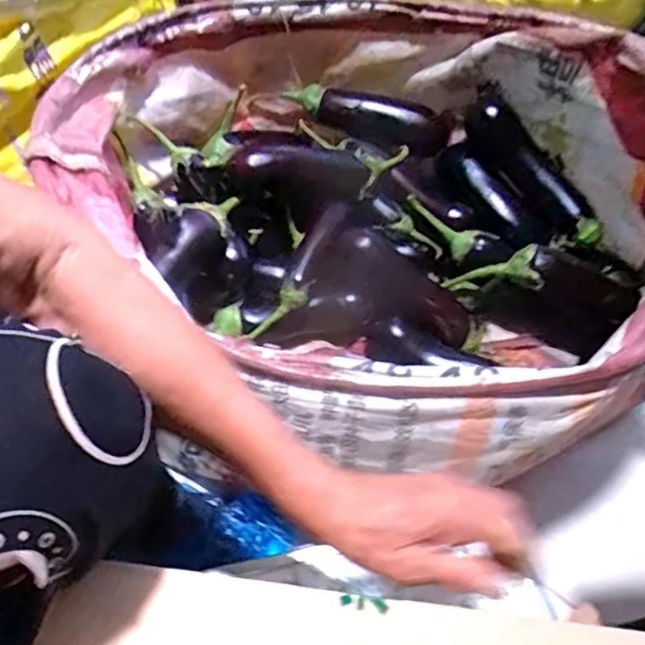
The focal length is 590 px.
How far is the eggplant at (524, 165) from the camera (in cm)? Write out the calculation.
Edge pixels: (471, 106), (597, 242)
Real size ≈ 22.9 cm
Size in the image = √((597 − 471)² + (242 − 106)²) = 185 px
Depth = focal length × real size ÷ size in the image = 590 × 22.9 ÷ 185 = 73.0 cm
